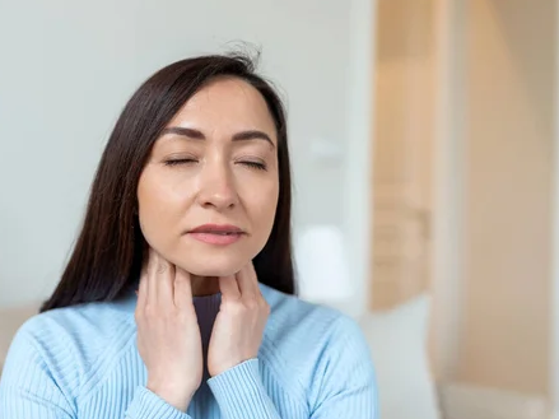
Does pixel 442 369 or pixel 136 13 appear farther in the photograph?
pixel 442 369

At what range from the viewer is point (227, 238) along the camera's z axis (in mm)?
1079

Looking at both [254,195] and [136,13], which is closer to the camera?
[254,195]

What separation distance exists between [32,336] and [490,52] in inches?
162

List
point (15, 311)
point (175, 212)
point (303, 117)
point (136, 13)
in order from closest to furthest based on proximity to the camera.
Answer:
point (175, 212) → point (15, 311) → point (136, 13) → point (303, 117)

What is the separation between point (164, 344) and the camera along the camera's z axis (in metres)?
1.11

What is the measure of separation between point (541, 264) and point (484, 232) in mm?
361

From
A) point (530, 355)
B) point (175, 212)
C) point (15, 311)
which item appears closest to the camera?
point (175, 212)

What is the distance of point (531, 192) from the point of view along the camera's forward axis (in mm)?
4709

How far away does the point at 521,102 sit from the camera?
4739 mm

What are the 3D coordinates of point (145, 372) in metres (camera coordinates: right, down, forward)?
(-0.17, 0.21, 1.17)

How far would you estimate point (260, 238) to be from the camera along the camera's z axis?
1.12m

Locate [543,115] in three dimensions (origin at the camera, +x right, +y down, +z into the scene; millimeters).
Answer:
(1334, -478, 4673)

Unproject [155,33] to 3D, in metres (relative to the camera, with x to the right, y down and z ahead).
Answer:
(-0.34, -0.48, 2.49)

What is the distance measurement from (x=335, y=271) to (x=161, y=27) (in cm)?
84

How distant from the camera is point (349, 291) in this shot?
267cm

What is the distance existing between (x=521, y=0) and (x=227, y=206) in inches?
160

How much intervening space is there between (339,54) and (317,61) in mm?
167

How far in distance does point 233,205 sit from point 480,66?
407cm

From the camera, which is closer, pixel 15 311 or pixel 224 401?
pixel 224 401

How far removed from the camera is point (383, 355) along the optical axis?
2.24 metres

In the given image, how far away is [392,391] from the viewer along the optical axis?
2.19m

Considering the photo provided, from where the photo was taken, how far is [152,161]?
1.10m
